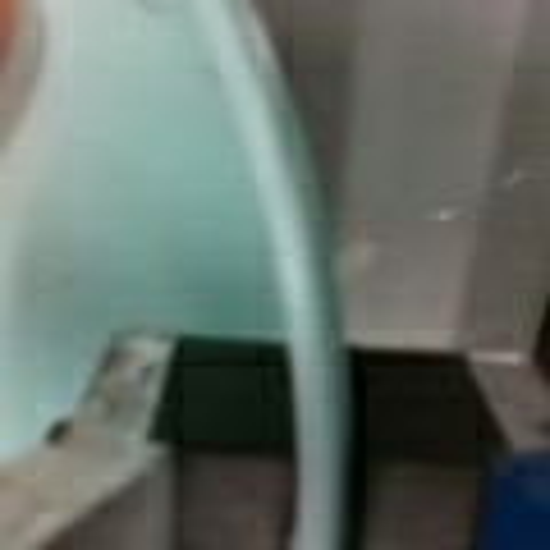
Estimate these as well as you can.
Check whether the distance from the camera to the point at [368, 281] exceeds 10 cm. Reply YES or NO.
YES

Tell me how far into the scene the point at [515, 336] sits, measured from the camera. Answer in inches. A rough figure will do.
Around 9 in.

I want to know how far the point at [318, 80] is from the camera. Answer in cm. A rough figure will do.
Depth: 21 cm.

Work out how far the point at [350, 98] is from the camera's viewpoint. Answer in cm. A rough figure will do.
Around 21 cm.

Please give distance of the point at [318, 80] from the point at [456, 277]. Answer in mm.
roughly 75 mm

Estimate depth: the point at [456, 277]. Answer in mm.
223 mm from the camera.

